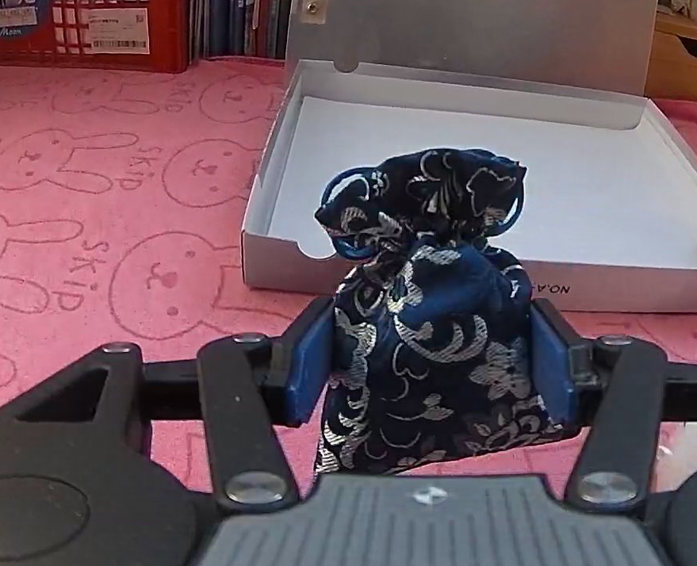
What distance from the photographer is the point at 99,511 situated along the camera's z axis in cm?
6.0

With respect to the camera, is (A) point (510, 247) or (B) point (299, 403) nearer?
(B) point (299, 403)

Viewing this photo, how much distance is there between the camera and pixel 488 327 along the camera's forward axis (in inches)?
5.19

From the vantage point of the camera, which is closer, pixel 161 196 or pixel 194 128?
pixel 161 196

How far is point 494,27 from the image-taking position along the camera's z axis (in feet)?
1.500

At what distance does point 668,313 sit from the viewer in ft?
1.006

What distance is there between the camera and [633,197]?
15.17 inches

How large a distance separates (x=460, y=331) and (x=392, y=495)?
0.070 meters

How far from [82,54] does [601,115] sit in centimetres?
47.2

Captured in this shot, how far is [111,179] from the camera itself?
364 millimetres

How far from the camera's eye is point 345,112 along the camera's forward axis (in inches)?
17.70

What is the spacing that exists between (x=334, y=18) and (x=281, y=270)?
0.265m

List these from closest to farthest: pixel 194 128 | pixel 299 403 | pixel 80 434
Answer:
pixel 80 434, pixel 299 403, pixel 194 128

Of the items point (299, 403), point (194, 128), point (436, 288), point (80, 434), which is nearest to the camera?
point (80, 434)

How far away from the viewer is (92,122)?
41.6cm

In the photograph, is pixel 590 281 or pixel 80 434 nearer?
pixel 80 434

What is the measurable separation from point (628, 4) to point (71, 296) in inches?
18.94

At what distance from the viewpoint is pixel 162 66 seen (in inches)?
19.17

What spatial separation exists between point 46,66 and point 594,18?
0.507 meters

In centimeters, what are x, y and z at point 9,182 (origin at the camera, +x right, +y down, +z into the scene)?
(-23.2, -5.6, 35.3)

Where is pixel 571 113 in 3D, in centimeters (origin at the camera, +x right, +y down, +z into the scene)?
(18.5, -13.9, 45.6)

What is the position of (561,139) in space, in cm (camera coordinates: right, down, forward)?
(17.0, -11.2, 44.2)

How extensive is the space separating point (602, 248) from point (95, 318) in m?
0.291
